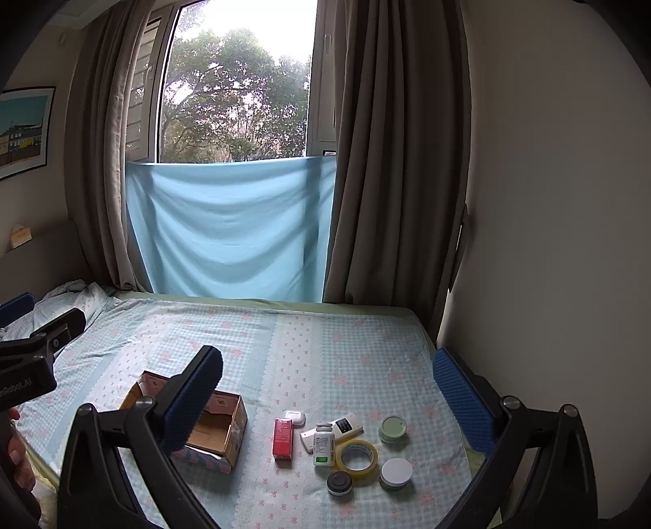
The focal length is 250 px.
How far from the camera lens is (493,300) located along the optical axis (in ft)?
2.354

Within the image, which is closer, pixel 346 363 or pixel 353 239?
pixel 346 363

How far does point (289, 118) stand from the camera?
39.44 inches

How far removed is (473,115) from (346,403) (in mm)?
1152

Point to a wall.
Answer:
(549,243)

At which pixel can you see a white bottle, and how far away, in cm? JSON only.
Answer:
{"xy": [324, 444], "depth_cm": 46.5}

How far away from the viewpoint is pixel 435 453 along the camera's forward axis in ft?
1.506

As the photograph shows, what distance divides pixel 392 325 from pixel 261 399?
0.571 metres

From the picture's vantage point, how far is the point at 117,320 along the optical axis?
32.95 inches

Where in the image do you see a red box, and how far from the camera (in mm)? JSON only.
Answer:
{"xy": [283, 439], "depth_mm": 491}

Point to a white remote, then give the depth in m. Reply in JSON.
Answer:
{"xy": [337, 429], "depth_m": 0.541}

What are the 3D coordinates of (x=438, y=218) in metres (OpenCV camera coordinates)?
(0.460, -0.243, 0.923)

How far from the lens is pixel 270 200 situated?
3.706 feet

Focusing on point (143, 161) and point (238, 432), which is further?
point (143, 161)

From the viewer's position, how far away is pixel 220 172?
1.067 meters

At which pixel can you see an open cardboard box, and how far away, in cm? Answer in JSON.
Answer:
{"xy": [219, 431], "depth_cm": 50.9}

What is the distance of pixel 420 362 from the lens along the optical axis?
0.767m

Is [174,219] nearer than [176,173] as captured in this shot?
No

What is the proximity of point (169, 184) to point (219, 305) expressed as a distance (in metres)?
0.720

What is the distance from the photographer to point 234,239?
3.948 ft

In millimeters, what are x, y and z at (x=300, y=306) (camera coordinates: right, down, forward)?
(-107, 121, 1053)

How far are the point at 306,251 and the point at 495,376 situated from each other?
1.004 metres

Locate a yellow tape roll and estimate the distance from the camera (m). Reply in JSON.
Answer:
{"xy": [358, 456], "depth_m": 0.482}
